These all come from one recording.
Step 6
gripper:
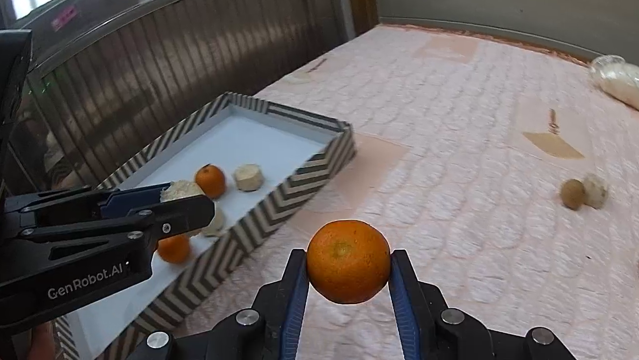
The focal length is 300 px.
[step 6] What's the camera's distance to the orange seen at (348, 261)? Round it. approx. 4 inches
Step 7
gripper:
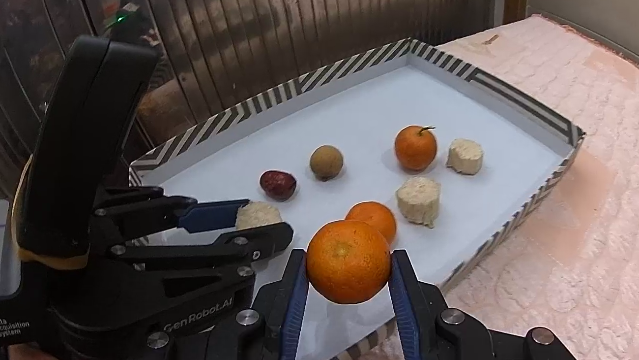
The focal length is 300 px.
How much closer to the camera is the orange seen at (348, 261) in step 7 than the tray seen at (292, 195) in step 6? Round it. 5 inches
